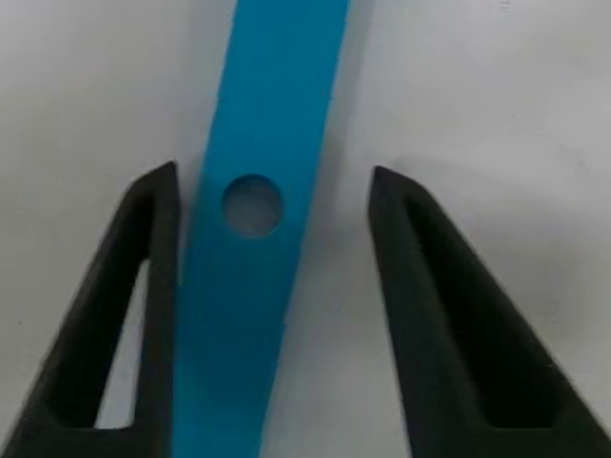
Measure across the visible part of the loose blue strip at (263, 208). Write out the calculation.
Actual size ~ 1.7 cm
Edges: (194, 194), (308, 218)
Apparent size = sqrt((308 - 194)**2 + (218 - 194)**2) = 116 px
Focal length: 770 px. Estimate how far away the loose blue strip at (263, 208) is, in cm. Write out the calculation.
Depth = focal length * actual size / apparent size = 770 * 1.7 / 116 = 11.3 cm
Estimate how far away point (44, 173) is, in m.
0.11
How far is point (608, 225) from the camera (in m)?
0.12
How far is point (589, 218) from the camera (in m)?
0.12
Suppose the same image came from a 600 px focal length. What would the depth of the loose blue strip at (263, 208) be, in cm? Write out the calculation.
Depth = focal length * actual size / apparent size = 600 * 1.7 / 116 = 8.8 cm
